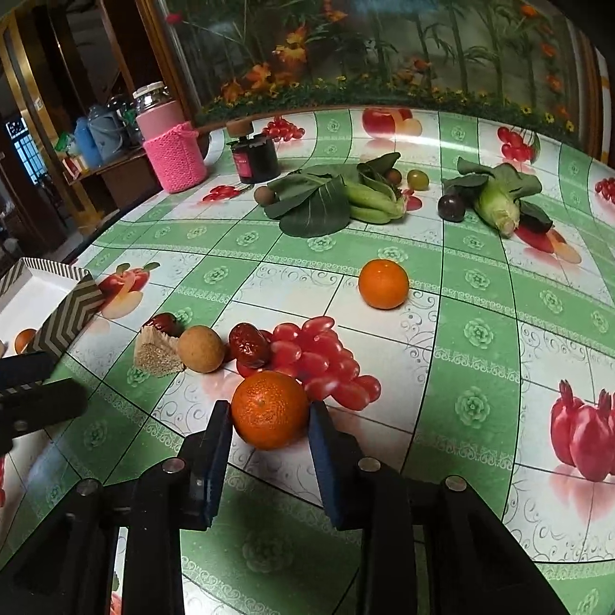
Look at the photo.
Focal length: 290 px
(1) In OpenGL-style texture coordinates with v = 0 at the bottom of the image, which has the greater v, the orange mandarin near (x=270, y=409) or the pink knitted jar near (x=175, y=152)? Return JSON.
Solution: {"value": "the pink knitted jar"}
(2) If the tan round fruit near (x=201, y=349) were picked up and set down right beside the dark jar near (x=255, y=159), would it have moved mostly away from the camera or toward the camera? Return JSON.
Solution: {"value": "away from the camera"}
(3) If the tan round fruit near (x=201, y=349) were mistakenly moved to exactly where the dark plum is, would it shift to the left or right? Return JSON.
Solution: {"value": "right"}
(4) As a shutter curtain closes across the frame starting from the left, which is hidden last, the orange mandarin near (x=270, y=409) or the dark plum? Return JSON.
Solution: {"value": "the dark plum"}
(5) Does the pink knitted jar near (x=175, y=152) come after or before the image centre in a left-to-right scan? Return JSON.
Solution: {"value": "before"}
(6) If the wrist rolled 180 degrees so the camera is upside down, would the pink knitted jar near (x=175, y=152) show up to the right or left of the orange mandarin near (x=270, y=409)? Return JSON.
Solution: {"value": "right"}
